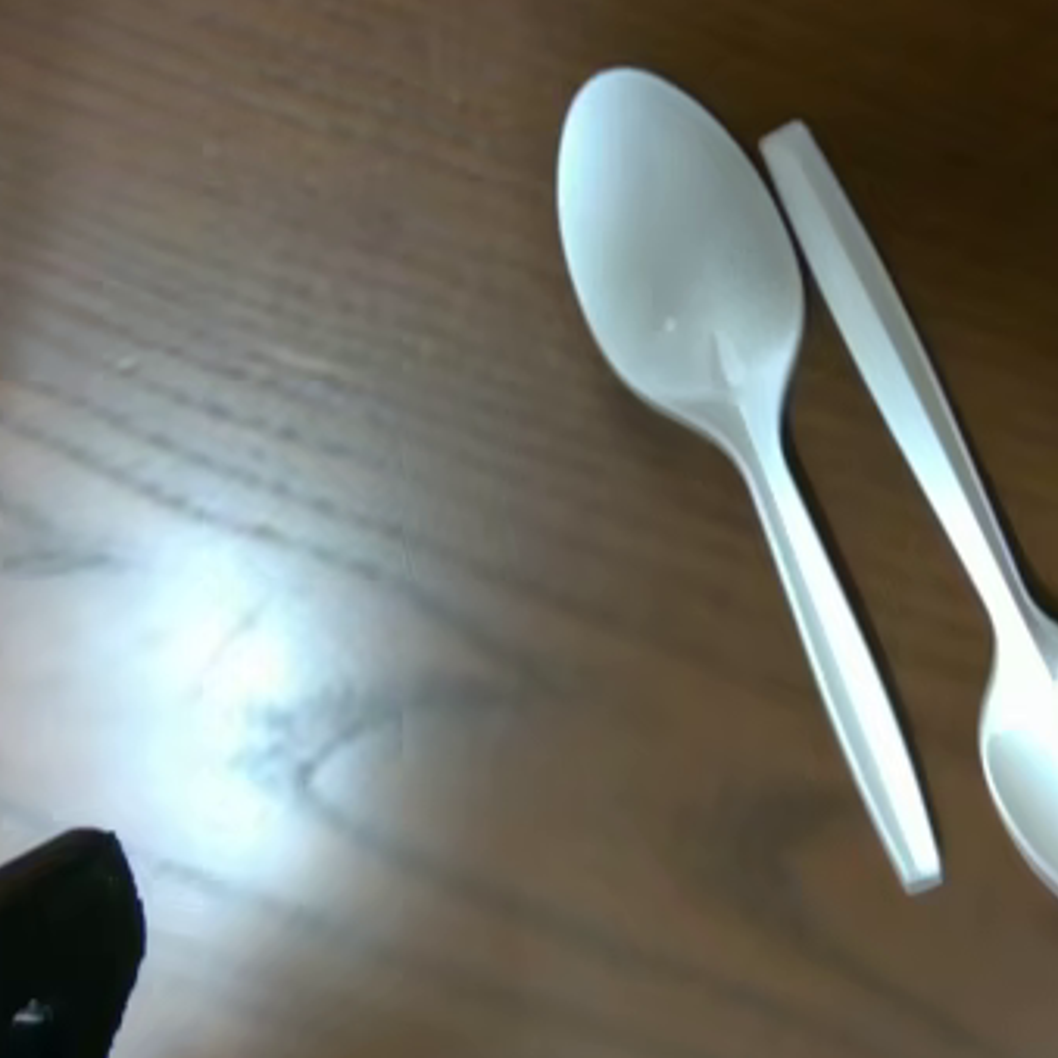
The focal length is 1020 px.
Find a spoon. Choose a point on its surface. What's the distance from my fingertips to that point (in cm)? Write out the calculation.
Where the fingertips would meet: pixel (591, 910), depth ~ 9.5 cm
Spoon: pixel (675, 241), depth ~ 17.4 cm
Ahead = object depth - fingertip depth = 17.4 - 9.5 = 7.9 cm
Right of the fingertips ~ 1.4 cm
Down from the fingertips ~ -8.6 cm
Distance = sqrt(ahead**2 + right**2 + down**2) = sqrt(7.9**2 + 1.4**2 + (-8.6)**2) = 11.8 cm
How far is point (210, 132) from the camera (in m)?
0.17
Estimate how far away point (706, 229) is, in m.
0.17
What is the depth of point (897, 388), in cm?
18.1
